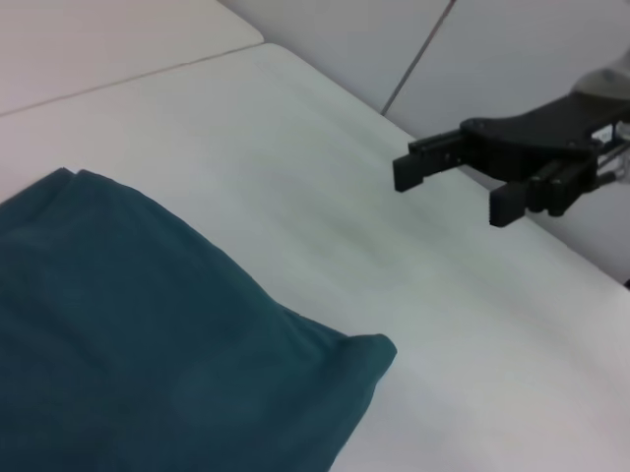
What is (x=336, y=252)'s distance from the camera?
0.51m

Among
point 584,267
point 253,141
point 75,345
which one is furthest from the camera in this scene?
point 584,267

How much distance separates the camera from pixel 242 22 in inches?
32.13

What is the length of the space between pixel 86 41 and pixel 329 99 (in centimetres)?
30.0

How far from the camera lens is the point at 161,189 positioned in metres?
0.46

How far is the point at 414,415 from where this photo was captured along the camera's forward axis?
412 mm

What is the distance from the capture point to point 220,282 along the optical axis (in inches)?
16.31

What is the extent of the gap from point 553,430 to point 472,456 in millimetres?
103

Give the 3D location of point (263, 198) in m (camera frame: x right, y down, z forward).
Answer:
(-0.039, -0.037, 0.523)

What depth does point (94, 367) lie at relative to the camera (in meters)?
0.32

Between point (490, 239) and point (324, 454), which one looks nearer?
point (324, 454)

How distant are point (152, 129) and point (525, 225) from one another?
47.5 centimetres

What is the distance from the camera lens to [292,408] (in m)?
0.36

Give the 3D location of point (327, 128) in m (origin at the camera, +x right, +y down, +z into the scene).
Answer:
(0.022, -0.129, 0.692)

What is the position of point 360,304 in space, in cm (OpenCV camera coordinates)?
(4.2, 5.1, 47.7)

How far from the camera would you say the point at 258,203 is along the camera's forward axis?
51.3 cm

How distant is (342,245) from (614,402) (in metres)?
0.28

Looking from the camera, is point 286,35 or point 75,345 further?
point 286,35

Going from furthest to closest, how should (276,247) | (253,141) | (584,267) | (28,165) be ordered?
(584,267) → (253,141) → (276,247) → (28,165)

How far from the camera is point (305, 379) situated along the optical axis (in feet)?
1.26

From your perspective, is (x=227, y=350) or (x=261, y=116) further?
(x=261, y=116)

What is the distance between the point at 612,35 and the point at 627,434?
1.379ft

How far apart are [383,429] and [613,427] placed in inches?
9.89
